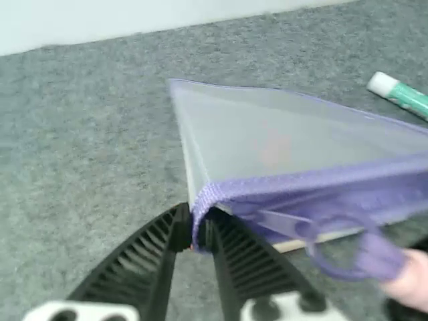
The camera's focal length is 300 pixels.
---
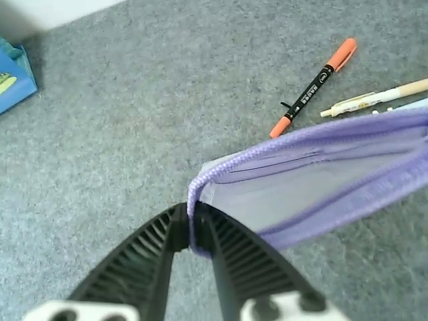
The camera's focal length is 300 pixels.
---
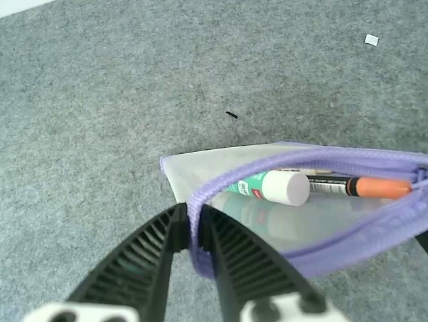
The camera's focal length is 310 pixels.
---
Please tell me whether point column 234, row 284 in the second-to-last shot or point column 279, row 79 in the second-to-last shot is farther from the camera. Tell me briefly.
point column 279, row 79 in the second-to-last shot
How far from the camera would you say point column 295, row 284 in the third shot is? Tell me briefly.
It's about 8.4 centimetres away.
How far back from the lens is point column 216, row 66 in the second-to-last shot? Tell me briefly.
That's 30.5 centimetres.
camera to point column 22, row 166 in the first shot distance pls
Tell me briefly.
Roughly 21.6 centimetres.
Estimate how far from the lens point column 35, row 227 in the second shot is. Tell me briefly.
Roughly 30.9 centimetres from the viewpoint.
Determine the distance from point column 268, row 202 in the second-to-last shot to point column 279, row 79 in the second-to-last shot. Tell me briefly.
Around 12.8 centimetres, point to point.
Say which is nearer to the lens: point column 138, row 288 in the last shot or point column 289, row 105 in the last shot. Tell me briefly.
Closer: point column 138, row 288 in the last shot
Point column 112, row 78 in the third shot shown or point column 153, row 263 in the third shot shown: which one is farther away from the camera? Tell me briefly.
Point column 112, row 78 in the third shot shown, by depth.
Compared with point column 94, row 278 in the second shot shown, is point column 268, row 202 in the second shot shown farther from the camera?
Yes
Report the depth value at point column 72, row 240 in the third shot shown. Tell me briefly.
Close to 31.2 centimetres.
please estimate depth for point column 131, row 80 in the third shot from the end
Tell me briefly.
Roughly 24.2 centimetres.
